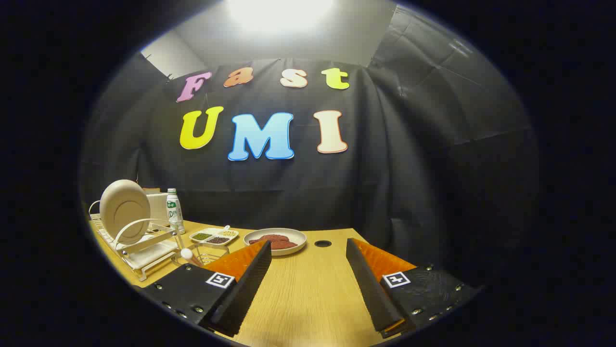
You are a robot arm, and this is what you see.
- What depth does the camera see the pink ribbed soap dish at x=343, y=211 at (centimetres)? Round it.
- I can't answer that: there isn't a pink ribbed soap dish in the photo.
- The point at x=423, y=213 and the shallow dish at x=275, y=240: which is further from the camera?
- The point at x=423, y=213, I'd say.
